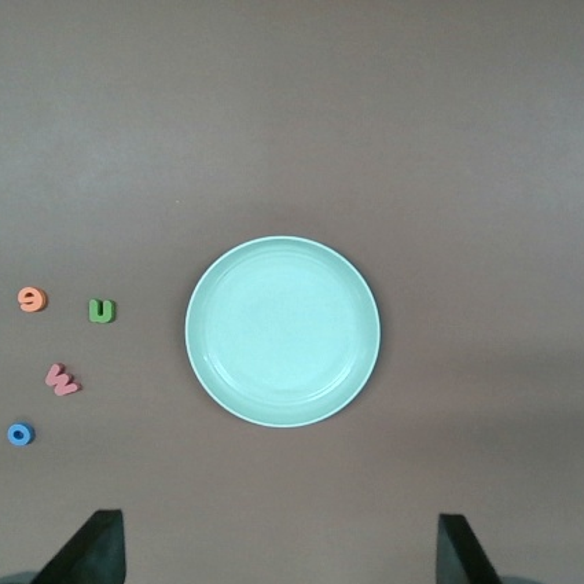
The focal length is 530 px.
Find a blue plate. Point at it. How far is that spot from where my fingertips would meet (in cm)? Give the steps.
Where the fingertips would meet: at (285, 525), depth ≈ 16.4 cm
Blue plate: at (282, 315), depth ≈ 56.1 cm
Ahead = object depth − fingertip depth = 56.1 − 16.4 = 39.7 cm
Right of the fingertips ≈ -3.0 cm
Down from the fingertips ≈ -7.7 cm
Straight-line distance = √(ahead² + right² + down²) = √(39.7² + (-3.0)² + (-7.7)²) = 40.6 cm
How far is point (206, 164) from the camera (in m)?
0.537
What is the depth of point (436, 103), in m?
0.528
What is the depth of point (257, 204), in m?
0.544
